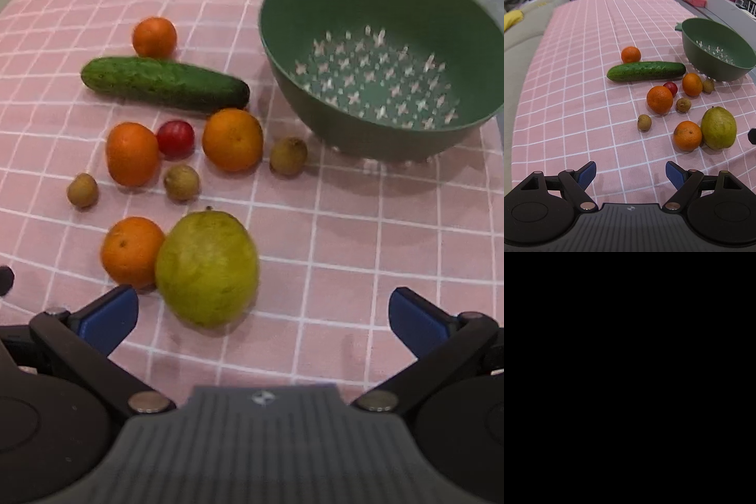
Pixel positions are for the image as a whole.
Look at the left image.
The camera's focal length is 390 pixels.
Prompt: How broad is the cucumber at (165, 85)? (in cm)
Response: 3.8 cm

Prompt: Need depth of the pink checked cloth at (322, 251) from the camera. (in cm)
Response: 26.3 cm

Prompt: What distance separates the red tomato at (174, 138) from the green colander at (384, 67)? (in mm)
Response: 199 mm

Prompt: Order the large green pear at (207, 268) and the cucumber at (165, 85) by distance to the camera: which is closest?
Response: The large green pear

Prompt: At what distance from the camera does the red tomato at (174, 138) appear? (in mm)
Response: 283 mm

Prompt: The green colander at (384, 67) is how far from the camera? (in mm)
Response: 332 mm

